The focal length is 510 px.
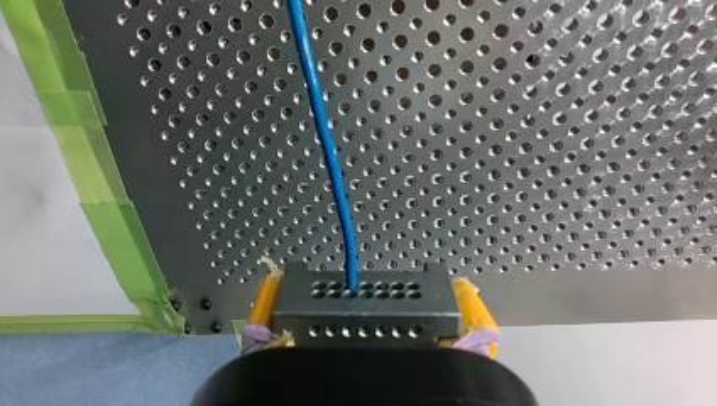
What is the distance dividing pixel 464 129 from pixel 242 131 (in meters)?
0.15

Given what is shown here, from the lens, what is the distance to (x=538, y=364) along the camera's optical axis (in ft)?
1.56

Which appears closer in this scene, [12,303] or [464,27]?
[464,27]

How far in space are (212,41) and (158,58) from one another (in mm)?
39

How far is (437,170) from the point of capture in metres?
0.36

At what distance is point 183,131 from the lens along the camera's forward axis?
35.6 centimetres

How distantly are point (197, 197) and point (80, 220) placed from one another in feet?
0.34

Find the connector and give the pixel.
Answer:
(366, 308)

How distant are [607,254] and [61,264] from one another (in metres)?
0.45

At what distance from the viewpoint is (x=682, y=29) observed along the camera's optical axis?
0.29 metres

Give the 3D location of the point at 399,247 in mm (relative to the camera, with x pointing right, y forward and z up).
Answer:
(31, 403, -24)

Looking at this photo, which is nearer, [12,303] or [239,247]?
[239,247]

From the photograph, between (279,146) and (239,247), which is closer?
(279,146)

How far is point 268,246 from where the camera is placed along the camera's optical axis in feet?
1.35

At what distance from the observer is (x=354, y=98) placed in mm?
333

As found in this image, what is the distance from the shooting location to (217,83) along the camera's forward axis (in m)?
0.33

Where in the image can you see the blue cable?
[327,144]

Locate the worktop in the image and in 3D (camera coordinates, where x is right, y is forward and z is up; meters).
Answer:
[548,127], at (0.124, 0.337, 0.059)

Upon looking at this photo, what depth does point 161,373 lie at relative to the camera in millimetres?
552

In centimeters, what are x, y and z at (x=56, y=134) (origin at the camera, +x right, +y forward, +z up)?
(-21.6, 36.3, 5.9)
